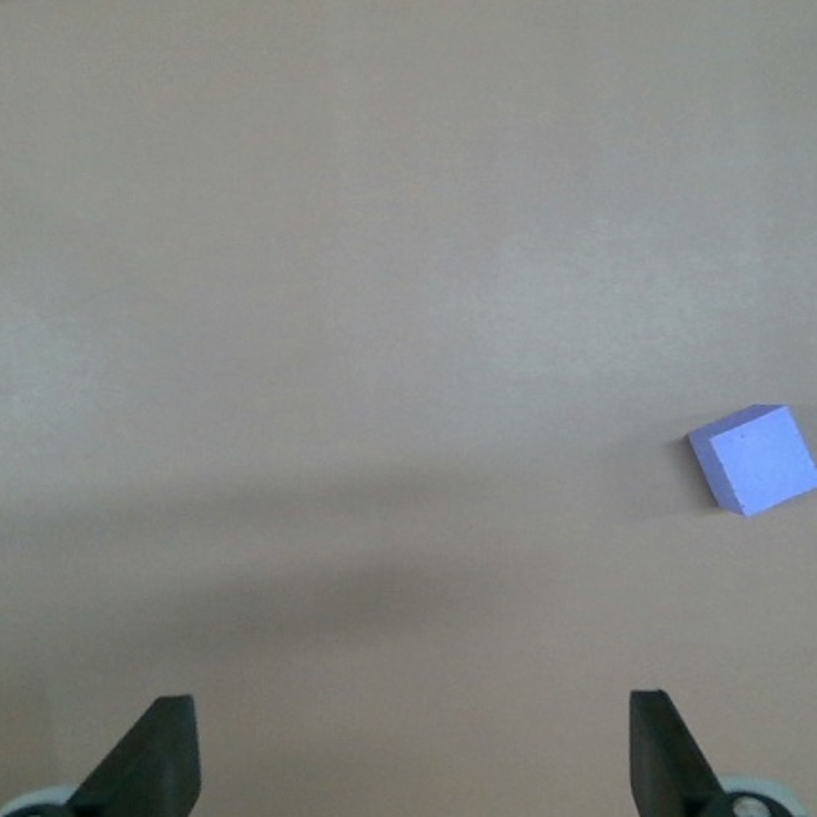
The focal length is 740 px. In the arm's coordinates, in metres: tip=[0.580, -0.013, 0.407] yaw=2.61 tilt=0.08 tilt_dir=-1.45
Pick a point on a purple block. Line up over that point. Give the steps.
Purple block: at (753, 455)
Going straight down, the gripper lands at: (470, 481)
Gap right in the picture: about 0.199 m
Gap up in the picture: about 0.023 m
Picture right, in the arm's axes = (cos(yaw), sin(yaw)) = (cos(2.61), sin(2.61)) = (-0.862, 0.507)
Picture up, in the arm's axes = (-sin(yaw), cos(yaw)) = (-0.507, -0.862)
Move = gap right * picture right + gap up * picture up = 0.199 * (-0.862, 0.507) + 0.023 * (-0.507, -0.862) = (-0.183, 0.081) m
Goal = tip + move = (0.580, -0.013) + (-0.183, 0.081) = (0.397, 0.068) m
Length of the move = sqrt((-0.183)^2 + 0.081^2) = 0.200 m
Lined up to begin with (within 0.02 m)? 0.200 >= 0.02, so no
